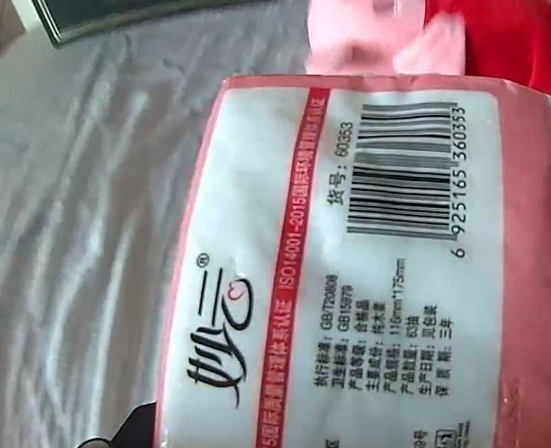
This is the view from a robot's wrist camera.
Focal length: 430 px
> Tell me how far into the scene the pink tissue pack seen at <370, 333> sits, measured from the camera. I need it in mm.
74 millimeters
> Distance from camera: which is greater, the spot at pixel <347, 211> or the white-covered desk seen at <34, 262>?
the white-covered desk seen at <34, 262>
> So how far away from us is the spot at pixel <227, 353> in this picture? I need it in mm.
80 millimeters
> Of the spot at pixel <352, 48> and the spot at pixel <488, 92>, which sits deeper in the scene?
the spot at pixel <352, 48>
> Estimate how far from the lens the spot at pixel <439, 390> is. I need it in mm.
68 millimeters
> What is the depth value of the spot at pixel <494, 21>? I need it in mm.
210 millimeters
